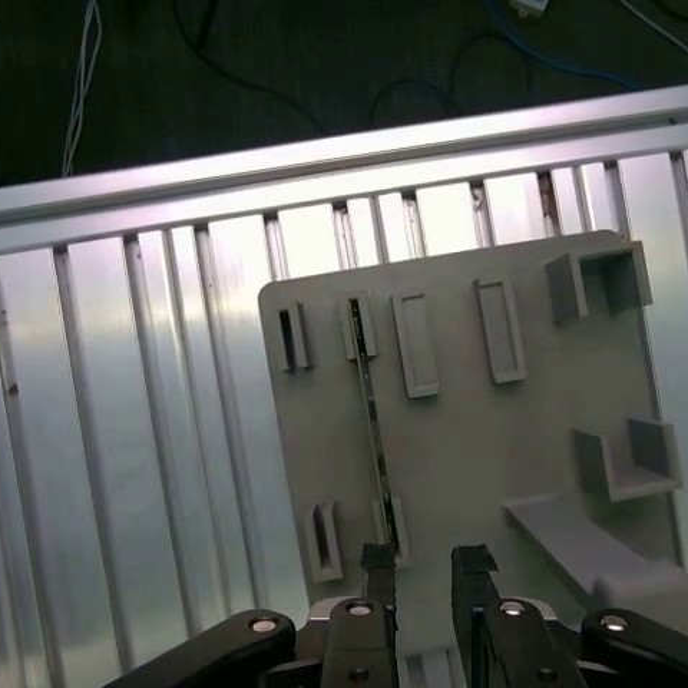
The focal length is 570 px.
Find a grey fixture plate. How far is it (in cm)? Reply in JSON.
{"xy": [506, 446], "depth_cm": 31.5}
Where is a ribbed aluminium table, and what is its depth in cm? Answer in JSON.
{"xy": [106, 475], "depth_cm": 31.6}
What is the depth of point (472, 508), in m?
0.314
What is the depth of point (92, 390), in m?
0.317
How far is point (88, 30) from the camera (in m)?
1.151
